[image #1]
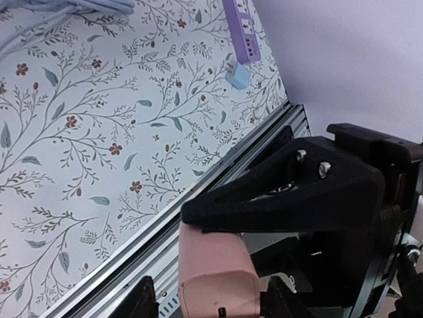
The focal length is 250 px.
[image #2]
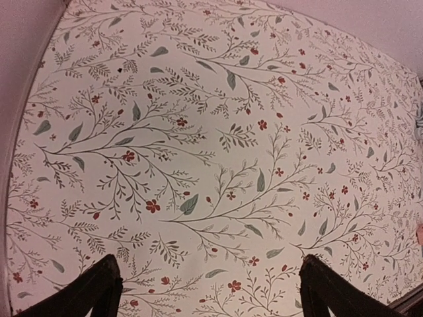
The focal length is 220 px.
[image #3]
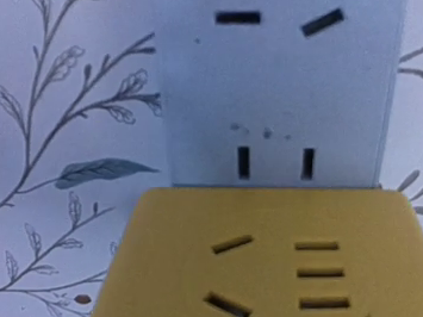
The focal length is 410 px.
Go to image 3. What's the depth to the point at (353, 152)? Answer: 7.5cm
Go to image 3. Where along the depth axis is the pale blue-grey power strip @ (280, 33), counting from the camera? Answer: 6.5cm
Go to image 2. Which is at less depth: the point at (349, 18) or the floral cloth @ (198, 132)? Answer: the floral cloth @ (198, 132)
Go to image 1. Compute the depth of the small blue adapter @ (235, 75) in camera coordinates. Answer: 46.9cm
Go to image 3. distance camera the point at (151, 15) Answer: 9.4cm
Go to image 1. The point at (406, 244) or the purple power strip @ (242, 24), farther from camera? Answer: the purple power strip @ (242, 24)
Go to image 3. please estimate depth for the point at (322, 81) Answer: 6.9cm
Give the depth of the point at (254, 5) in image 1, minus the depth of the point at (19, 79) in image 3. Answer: 48.7cm
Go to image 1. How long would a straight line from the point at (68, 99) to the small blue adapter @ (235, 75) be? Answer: 30.7cm
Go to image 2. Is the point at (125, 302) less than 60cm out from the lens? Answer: yes
